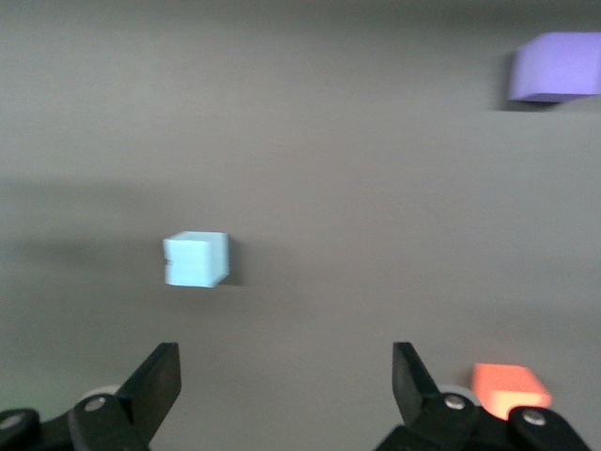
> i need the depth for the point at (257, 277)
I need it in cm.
52.7
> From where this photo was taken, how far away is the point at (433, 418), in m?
0.098
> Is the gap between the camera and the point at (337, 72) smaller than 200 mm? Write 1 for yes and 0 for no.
0
